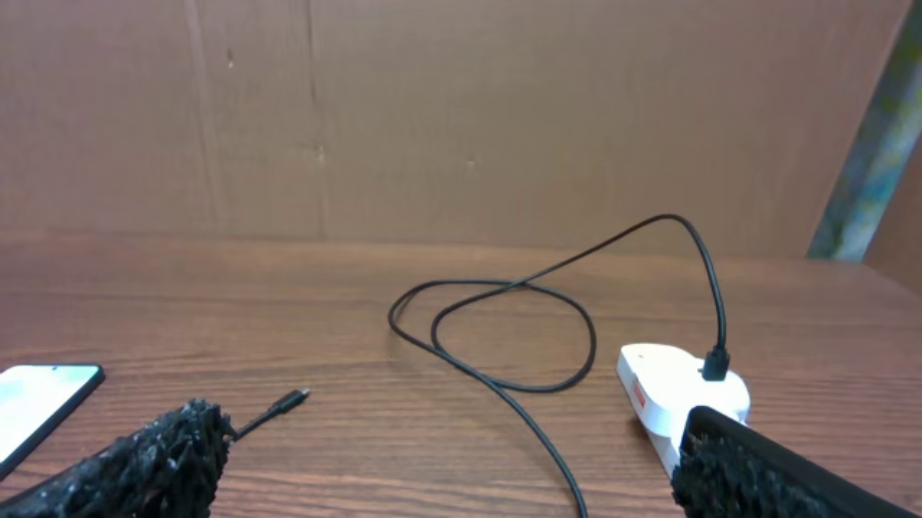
Operator: What is the lateral distance, with direction, from the gripper tips to the phone, in millimetres? Format: JSON Count right as positive.
Robot: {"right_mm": -311}
Operator: From the tips of the fingers, how far forward along the approach axis is the phone, in millimetres? Format: JSON
Robot: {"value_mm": 201}
